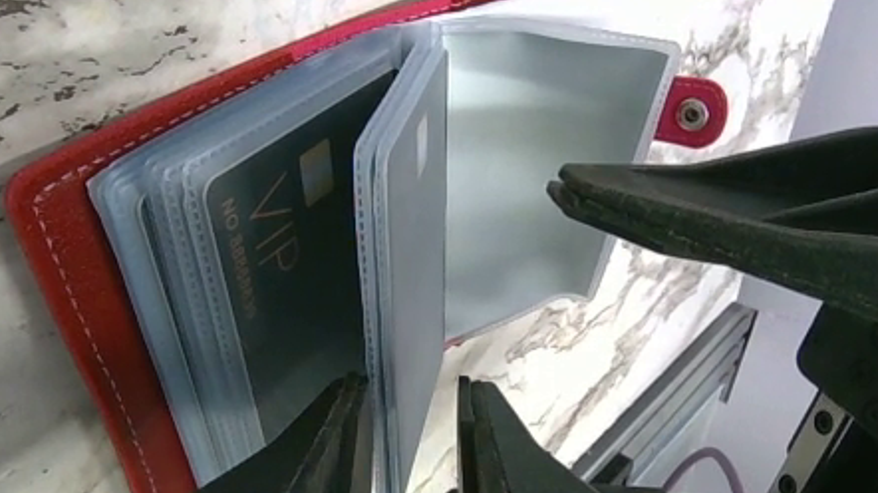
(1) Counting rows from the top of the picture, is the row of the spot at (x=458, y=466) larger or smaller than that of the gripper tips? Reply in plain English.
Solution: The row number is larger for the spot at (x=458, y=466).
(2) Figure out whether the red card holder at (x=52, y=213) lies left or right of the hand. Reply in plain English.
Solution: Left for the red card holder.
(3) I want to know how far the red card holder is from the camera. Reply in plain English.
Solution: Roughly 116 mm.
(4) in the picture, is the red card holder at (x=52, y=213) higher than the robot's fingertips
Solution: Yes.
